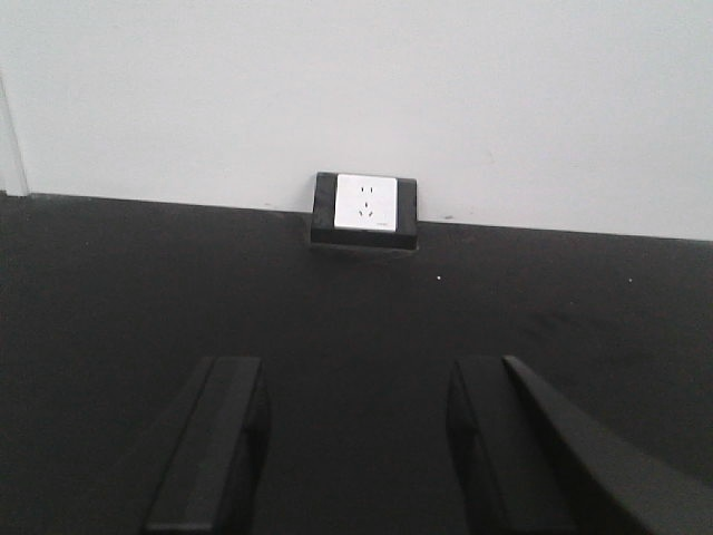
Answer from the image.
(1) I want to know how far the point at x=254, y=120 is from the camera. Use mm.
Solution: 762
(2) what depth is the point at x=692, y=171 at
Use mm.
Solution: 786
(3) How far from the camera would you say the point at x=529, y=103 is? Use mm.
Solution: 742
